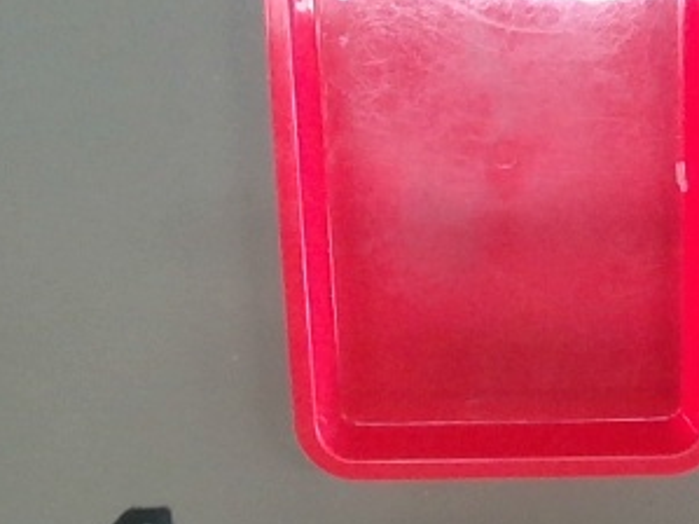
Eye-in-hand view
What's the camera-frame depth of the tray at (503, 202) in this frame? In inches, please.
The depth is 21.7in.
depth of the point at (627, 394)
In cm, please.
About 56.2cm from the camera.
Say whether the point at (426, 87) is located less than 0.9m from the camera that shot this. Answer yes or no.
Yes
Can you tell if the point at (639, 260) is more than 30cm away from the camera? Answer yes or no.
Yes
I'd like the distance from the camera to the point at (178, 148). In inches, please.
23.0in or so.
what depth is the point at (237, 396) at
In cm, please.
61.4cm or so.
